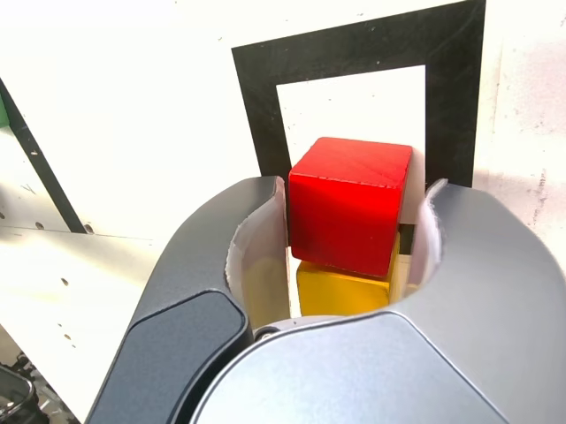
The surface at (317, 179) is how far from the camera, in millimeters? ~120 mm.
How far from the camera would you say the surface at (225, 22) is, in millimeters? ~148 mm.
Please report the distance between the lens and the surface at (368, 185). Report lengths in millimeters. ~116 mm.
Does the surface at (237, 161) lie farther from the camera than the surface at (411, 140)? Yes.
